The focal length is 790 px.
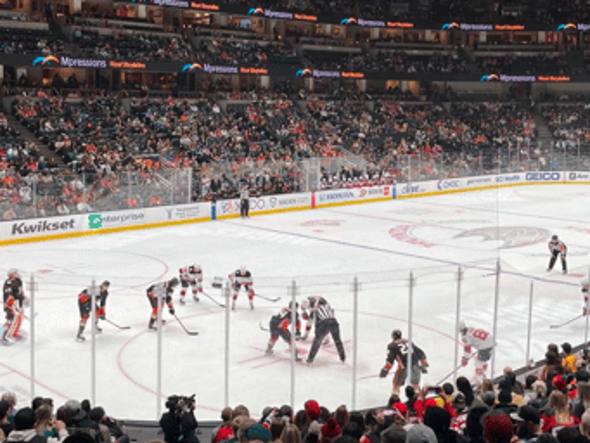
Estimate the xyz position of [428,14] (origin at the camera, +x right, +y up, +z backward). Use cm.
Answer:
(915, 1421, -5360)

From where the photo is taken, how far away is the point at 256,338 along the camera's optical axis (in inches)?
533

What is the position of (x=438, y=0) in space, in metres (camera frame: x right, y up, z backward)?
(10.29, 15.81, -55.86)

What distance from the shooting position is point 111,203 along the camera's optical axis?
85.3ft

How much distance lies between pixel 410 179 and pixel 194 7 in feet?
51.3

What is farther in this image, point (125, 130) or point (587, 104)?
point (587, 104)

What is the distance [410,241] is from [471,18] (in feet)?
109

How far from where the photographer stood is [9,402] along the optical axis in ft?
25.1

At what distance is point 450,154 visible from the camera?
38054 mm

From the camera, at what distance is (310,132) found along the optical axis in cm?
4143

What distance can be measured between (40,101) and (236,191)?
34.2ft

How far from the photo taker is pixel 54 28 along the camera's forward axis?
38397 millimetres

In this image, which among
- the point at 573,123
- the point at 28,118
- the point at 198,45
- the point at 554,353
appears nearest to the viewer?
the point at 554,353

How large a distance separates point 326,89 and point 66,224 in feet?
101

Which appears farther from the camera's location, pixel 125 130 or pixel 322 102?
pixel 322 102

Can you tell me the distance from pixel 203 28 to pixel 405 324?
35966 mm

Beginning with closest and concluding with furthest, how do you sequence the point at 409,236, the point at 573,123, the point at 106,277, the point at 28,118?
the point at 106,277
the point at 409,236
the point at 28,118
the point at 573,123

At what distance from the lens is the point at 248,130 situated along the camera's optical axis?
3876cm

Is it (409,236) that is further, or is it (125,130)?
(125,130)

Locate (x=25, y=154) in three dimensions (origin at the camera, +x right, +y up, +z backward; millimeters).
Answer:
(-9712, 2396, -27966)

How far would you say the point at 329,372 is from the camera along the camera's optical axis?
1242 centimetres

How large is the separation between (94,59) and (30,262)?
18874 millimetres

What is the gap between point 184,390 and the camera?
11731 mm
